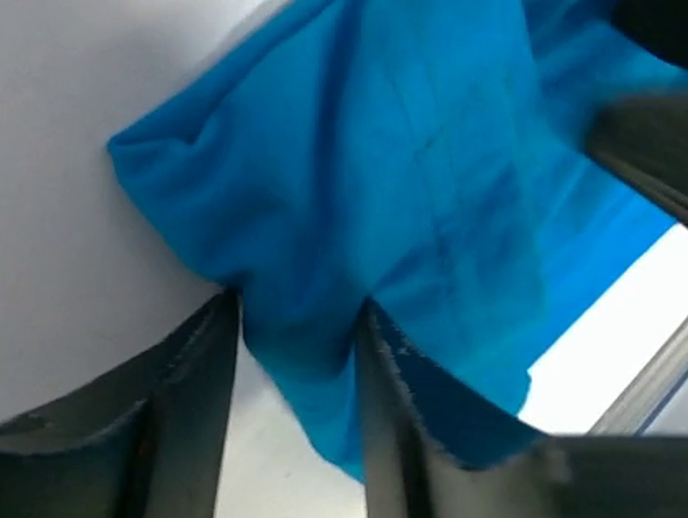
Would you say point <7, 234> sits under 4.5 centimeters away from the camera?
no
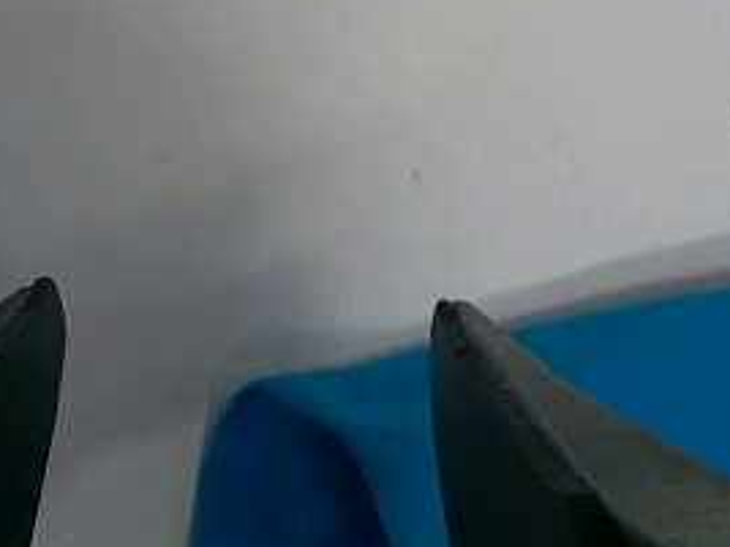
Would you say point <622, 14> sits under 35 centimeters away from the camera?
yes
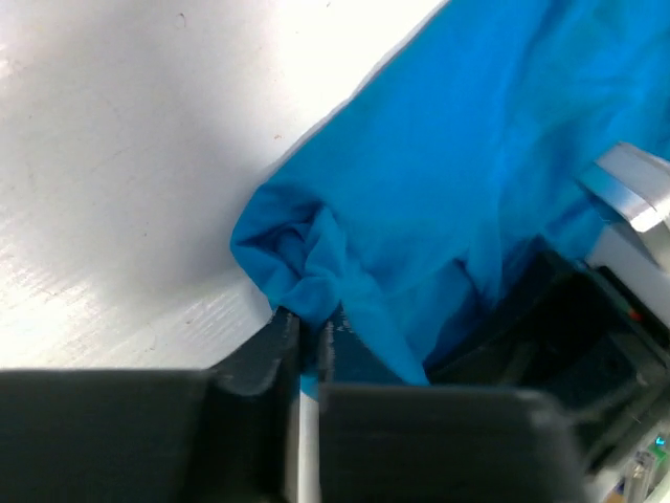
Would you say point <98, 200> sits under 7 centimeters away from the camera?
no
